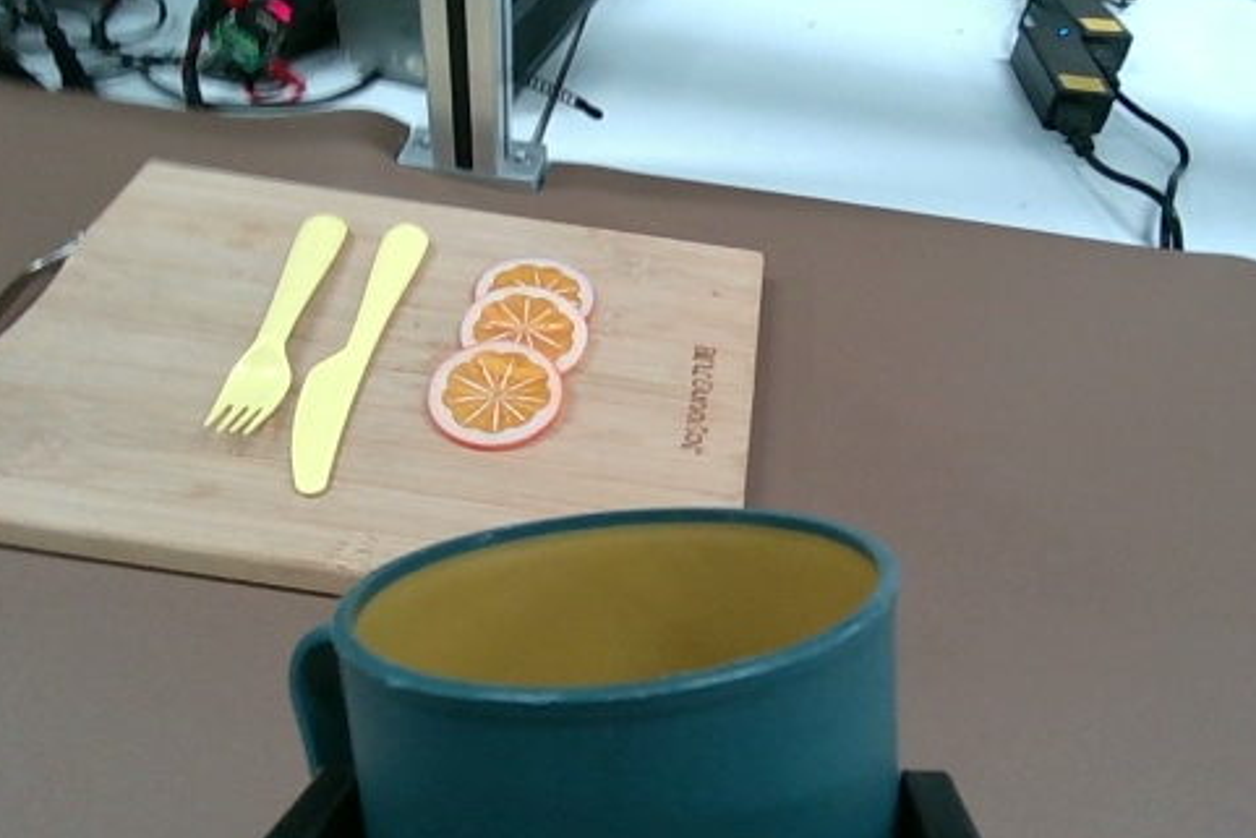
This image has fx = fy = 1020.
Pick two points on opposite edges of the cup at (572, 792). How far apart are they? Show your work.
Physical size: about 6.9 cm
Endpoints: (362, 795), (898, 789)
Apparent size = sqrt((898 - 362)^2 + (795 - 789)^2) = 536 px
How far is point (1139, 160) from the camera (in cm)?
69.9
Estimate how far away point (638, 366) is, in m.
0.461
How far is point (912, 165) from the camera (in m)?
0.665
